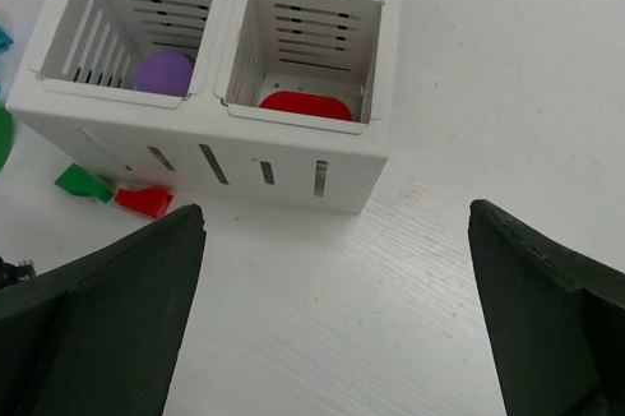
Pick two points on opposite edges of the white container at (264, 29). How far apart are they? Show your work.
True size ~ 18.5 cm
Opposite edges: (28, 49), (391, 100)
Size in pixels = sqrt((391 - 28)**2 + (100 - 49)**2) = 367 px
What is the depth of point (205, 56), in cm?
25.8
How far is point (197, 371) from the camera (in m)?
0.324
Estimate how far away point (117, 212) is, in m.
0.355
